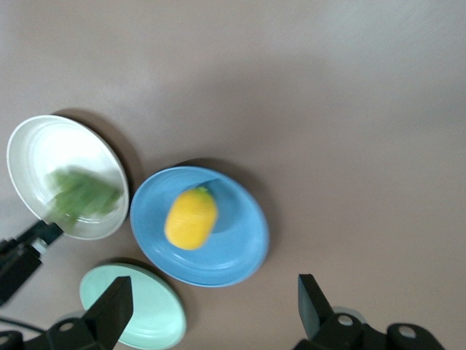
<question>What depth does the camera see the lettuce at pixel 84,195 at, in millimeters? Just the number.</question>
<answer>427</answer>
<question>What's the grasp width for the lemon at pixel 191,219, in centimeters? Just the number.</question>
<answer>5.8</answer>
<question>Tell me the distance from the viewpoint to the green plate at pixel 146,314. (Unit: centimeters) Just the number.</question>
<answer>51.4</answer>
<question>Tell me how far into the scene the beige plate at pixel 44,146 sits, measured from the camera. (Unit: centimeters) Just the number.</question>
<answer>42.2</answer>
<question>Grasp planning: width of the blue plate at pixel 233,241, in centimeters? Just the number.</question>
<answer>20.0</answer>
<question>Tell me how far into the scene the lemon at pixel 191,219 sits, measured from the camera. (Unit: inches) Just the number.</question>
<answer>13.2</answer>
